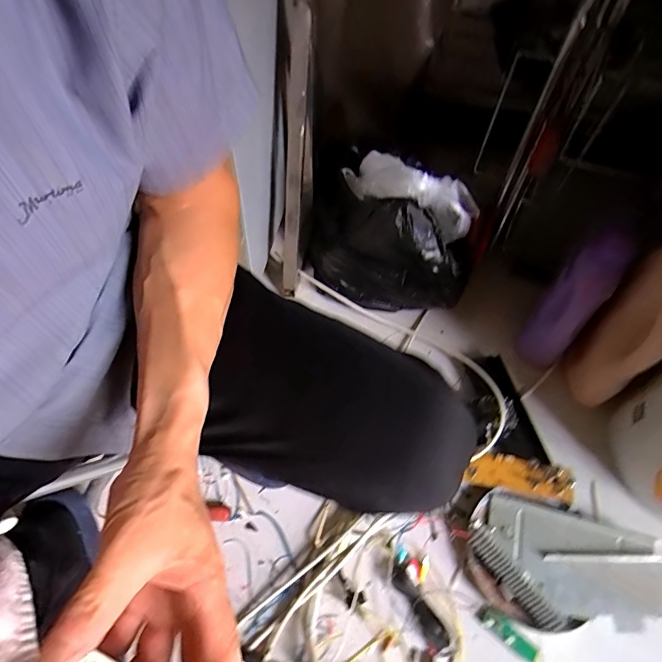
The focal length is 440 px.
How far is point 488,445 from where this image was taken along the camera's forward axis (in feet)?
2.45

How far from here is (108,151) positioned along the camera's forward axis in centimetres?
24.1

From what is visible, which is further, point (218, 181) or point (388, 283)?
point (388, 283)

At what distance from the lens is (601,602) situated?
0.63 meters

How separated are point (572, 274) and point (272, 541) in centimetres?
75.1

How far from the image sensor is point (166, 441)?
0.29 metres

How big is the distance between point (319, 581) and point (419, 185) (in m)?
0.58

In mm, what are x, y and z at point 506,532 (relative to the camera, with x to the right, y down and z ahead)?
(274, 313, 691)

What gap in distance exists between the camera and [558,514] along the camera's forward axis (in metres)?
0.69

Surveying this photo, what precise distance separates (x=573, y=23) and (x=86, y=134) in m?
0.70

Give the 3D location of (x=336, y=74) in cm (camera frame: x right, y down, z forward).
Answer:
(1.2, -54.4, 94.2)

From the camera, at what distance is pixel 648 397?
716 millimetres

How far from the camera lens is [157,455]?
284 mm

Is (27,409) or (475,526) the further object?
(475,526)

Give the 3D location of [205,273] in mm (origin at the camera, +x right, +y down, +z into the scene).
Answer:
(-101, -47, 357)

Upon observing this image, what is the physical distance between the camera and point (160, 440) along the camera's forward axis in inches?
11.50

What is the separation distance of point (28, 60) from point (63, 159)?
0.144 feet

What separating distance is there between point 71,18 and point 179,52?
67mm

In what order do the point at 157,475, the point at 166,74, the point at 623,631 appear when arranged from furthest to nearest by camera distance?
the point at 623,631 → the point at 157,475 → the point at 166,74

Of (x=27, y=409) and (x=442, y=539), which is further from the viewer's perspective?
(x=442, y=539)

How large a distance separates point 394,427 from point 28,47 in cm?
31.9

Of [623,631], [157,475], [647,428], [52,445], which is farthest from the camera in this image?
[647,428]

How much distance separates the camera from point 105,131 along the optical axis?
231 mm
